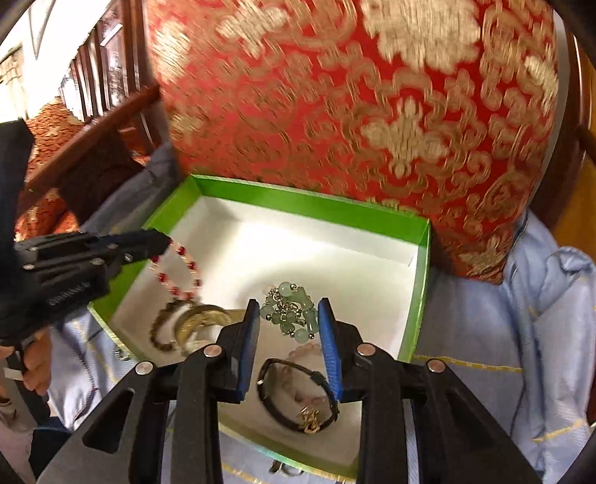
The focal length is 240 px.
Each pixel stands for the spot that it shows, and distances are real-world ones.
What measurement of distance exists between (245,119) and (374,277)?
0.647 feet

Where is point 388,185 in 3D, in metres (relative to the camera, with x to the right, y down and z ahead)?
(0.073, -0.045, 0.176)

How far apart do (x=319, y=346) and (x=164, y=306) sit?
0.597ft

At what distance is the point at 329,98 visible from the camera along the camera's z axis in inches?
5.67

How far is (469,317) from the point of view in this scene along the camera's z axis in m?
0.19

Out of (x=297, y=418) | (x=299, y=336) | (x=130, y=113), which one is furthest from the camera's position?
(x=130, y=113)

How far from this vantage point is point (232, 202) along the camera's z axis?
285 mm

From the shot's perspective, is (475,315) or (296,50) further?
(475,315)

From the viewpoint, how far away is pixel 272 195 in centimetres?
24.5

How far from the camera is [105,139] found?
230mm

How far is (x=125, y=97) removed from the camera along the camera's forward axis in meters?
0.44

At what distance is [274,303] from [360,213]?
0.412ft

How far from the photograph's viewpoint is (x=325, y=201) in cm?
21.9

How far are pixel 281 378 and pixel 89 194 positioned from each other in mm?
341

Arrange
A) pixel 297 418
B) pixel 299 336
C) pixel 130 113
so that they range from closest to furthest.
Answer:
1. pixel 299 336
2. pixel 297 418
3. pixel 130 113

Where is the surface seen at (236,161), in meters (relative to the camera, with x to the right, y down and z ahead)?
(-0.064, -0.085, 0.233)

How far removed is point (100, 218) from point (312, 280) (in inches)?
11.16

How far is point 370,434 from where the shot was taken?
1.70 inches

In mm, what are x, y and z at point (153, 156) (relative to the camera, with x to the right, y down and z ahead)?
(-249, -151, 337)

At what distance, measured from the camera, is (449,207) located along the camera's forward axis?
161mm

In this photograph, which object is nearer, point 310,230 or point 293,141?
point 293,141

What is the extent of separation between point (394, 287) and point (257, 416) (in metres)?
0.18
